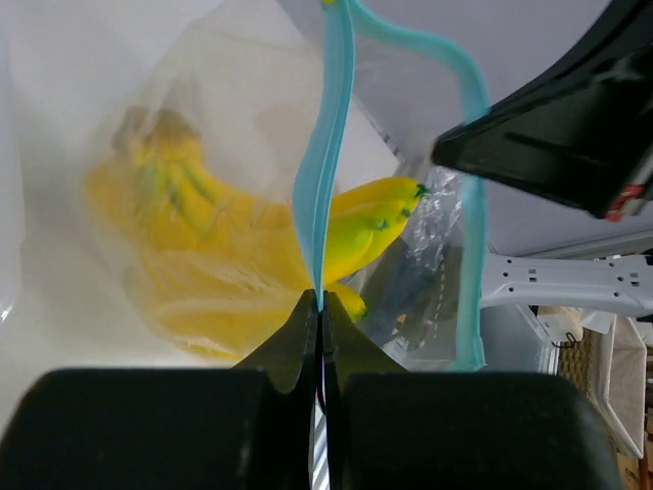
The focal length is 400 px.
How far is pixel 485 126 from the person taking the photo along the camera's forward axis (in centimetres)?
19.5

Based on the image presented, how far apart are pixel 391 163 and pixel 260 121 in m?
0.255

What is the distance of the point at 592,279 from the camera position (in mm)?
439

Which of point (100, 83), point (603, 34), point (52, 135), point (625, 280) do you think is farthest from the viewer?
point (625, 280)

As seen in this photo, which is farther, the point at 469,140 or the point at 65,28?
the point at 65,28

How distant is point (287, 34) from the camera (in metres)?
0.586

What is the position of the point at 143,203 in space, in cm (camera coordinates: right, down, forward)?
(-16.9, -4.1, 36.1)

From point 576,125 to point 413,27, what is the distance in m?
0.500

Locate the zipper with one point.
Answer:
(333,153)

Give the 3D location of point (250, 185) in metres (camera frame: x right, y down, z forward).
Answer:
(-0.094, -0.077, 0.483)

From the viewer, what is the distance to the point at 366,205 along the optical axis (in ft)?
0.671

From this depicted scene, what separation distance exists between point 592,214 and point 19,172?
420mm

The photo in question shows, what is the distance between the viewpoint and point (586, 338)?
100.9 cm

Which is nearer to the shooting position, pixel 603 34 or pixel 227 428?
pixel 227 428

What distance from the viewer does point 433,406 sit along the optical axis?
31mm

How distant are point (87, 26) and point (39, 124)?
12.4cm

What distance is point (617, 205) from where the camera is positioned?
7.53 inches

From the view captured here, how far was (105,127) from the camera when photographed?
388mm
